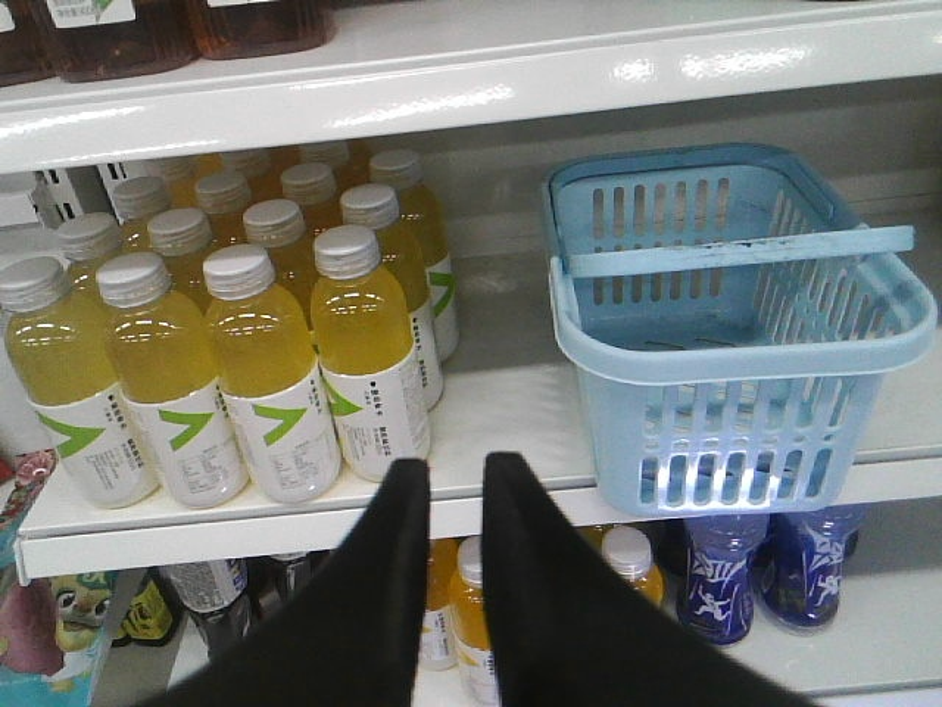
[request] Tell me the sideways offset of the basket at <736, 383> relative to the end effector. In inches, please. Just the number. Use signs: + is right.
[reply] 6.1
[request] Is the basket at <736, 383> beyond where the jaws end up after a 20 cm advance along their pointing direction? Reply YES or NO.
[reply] YES.
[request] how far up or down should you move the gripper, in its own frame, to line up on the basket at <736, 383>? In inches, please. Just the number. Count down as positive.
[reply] 3.9
